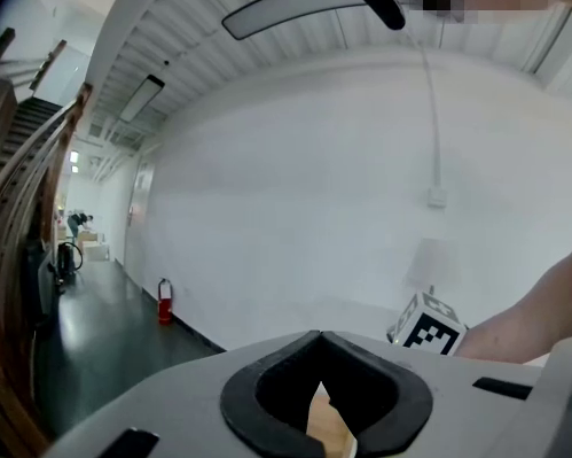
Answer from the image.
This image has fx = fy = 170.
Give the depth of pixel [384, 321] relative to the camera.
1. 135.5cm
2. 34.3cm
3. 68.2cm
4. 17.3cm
3
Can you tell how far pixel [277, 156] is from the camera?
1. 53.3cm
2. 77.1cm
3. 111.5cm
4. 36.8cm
3
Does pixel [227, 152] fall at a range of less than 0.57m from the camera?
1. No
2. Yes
1
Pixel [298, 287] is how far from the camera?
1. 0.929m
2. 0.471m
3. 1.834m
1
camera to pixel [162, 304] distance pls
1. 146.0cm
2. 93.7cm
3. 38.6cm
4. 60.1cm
1
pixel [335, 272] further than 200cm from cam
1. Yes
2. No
2
